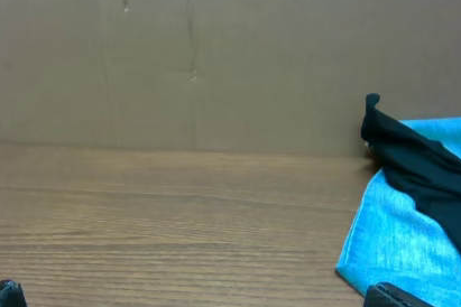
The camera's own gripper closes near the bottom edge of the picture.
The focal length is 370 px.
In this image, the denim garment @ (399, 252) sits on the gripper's right.
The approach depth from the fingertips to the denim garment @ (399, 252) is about 9.2 inches.
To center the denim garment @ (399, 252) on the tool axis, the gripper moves 8.4 inches right and 6.5 inches down.
